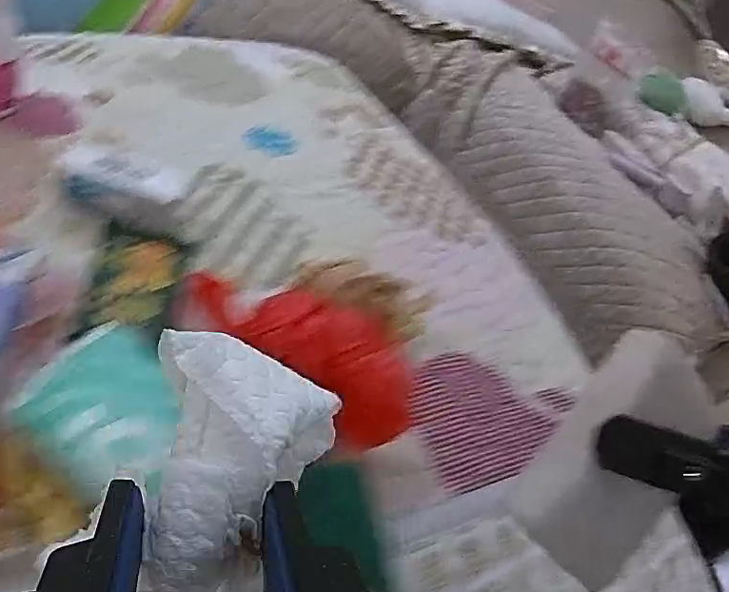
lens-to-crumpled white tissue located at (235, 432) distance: 11.7 cm
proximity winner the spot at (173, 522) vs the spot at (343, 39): the spot at (173, 522)
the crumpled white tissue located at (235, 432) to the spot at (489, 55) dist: 137.7 cm
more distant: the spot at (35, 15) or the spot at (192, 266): the spot at (35, 15)
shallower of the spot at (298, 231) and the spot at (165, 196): the spot at (165, 196)
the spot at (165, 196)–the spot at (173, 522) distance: 22.1 cm
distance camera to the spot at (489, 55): 130.8 cm
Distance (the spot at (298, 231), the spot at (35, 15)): 72.7 cm
